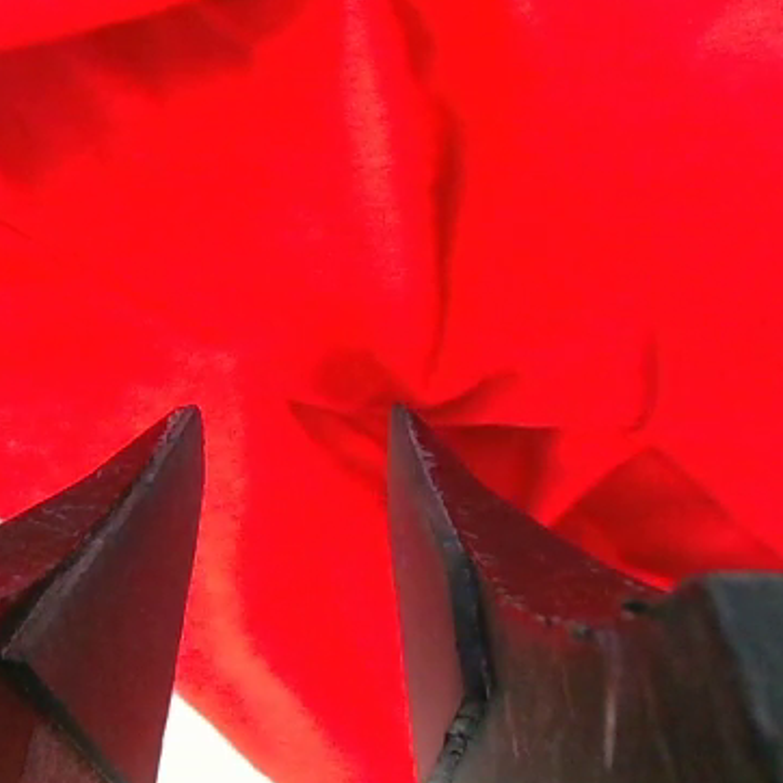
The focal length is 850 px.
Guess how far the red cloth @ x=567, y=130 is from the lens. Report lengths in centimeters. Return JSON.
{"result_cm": 13.1}
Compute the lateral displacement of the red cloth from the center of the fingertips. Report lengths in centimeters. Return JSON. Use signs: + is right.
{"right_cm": 4.3}
